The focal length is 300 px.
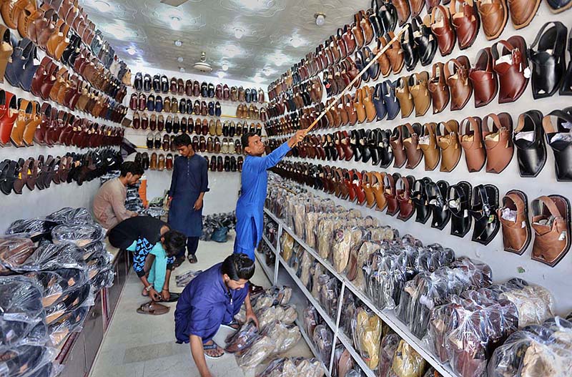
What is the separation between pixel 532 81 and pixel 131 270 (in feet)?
15.3

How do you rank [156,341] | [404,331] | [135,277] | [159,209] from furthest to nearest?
1. [159,209]
2. [135,277]
3. [156,341]
4. [404,331]

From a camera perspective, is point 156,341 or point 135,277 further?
point 135,277

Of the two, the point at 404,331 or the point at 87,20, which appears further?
the point at 87,20

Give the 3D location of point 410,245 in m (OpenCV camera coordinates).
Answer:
(0.85, 0.39, 2.01)

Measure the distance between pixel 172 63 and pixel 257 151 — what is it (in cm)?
394

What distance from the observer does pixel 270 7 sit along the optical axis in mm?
3268

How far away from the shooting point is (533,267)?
1.50 m

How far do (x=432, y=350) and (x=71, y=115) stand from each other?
3849 mm

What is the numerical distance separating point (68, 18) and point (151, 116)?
3.26 m

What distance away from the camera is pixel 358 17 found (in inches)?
122

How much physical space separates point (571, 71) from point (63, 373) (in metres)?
3.07

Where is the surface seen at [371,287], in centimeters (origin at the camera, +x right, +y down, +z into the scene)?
(52, 60, 178)

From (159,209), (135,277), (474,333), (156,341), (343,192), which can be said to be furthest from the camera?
(159,209)

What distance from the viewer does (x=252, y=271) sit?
2.11 meters

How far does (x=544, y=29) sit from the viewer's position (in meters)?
1.45

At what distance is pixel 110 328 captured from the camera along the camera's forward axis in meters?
2.83

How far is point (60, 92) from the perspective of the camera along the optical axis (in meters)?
2.90

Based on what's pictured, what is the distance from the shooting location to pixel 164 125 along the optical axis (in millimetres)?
6238

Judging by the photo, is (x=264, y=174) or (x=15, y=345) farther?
(x=264, y=174)

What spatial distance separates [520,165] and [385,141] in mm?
1120

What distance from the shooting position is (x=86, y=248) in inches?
84.0

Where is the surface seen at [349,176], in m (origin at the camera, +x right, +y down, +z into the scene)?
(0.67, -0.13, 3.11)
